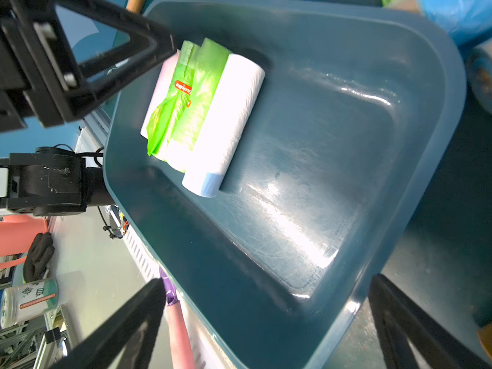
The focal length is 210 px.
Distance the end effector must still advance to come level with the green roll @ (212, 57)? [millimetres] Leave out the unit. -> 205
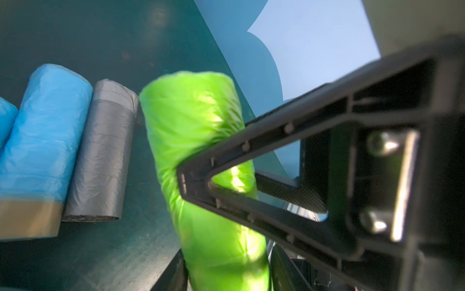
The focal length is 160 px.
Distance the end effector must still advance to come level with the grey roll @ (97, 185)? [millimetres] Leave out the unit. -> 64
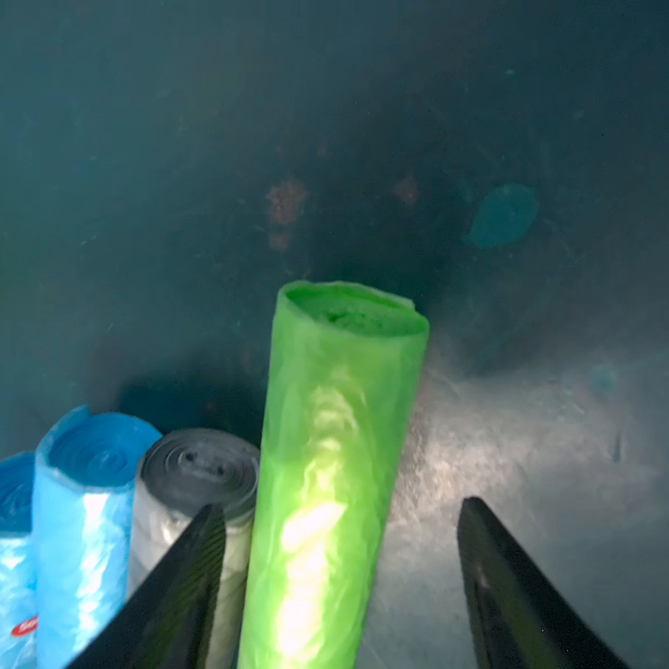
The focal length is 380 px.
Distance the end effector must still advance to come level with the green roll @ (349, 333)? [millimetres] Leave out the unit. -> 16
